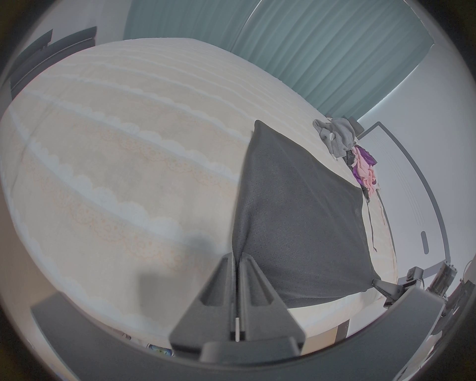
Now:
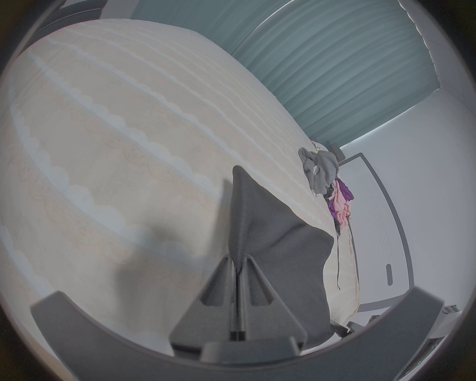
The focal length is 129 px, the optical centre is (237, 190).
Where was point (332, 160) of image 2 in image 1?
[346, 125]
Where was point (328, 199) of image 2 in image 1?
[351, 166]
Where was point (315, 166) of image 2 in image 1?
[331, 133]
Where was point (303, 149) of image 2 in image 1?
[316, 120]
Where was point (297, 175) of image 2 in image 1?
[314, 140]
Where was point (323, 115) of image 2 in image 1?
[333, 90]
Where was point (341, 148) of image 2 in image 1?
[358, 121]
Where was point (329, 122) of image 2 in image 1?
[341, 96]
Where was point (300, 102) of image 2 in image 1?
[307, 82]
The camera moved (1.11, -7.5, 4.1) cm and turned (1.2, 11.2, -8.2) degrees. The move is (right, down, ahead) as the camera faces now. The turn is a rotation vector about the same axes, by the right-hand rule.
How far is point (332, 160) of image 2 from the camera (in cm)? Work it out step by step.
Match in image 1: (346, 125)
Lens distortion: too large to triangulate
Depth by eye ≈ 43.5 cm
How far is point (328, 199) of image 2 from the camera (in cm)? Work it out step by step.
Match in image 1: (351, 166)
Lens distortion: too large to triangulate
Depth by eye ≈ 54.9 cm
